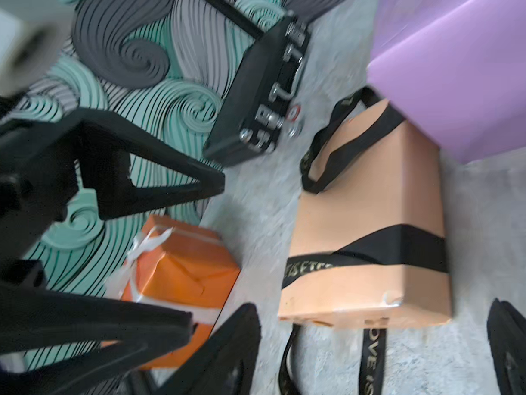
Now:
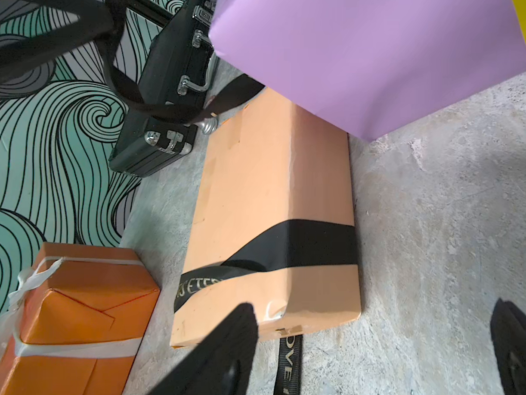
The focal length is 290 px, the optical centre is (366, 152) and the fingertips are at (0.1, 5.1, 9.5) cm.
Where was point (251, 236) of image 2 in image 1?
[363, 233]
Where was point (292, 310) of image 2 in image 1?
[407, 301]
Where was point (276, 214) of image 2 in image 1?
[390, 217]
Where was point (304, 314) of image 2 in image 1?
[414, 307]
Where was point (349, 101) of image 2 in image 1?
[467, 128]
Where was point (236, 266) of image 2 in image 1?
[351, 256]
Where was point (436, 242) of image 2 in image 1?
out of view
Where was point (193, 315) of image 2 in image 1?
[303, 293]
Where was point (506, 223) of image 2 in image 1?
out of view
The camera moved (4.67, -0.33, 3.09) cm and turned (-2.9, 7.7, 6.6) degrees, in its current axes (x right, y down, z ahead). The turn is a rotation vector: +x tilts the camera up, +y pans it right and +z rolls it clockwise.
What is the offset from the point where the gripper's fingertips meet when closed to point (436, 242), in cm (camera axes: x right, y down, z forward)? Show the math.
Match in image 1: out of view, so can't triangulate
Estimated depth ≈ 17.8 cm
Right of the camera ≈ 4.3 cm
Down from the camera ≈ 5.1 cm
Offset = (right, down, depth) − fingertips = (4.3, 5.1, 17.8) − (0.1, 5.1, 9.5) = (4.2, 0.0, 8.3) cm
Between the fingers? no
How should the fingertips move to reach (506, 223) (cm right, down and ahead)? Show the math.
Match in image 1: out of view, so can't triangulate
Estimated depth ≈ 15.8 cm
Right of the camera ≈ 7.6 cm
Down from the camera ≈ 3.6 cm
Offset = (right, down, depth) − fingertips = (7.6, 3.6, 15.8) − (0.1, 5.1, 9.5) = (7.5, -1.5, 6.3) cm
Between the fingers? no
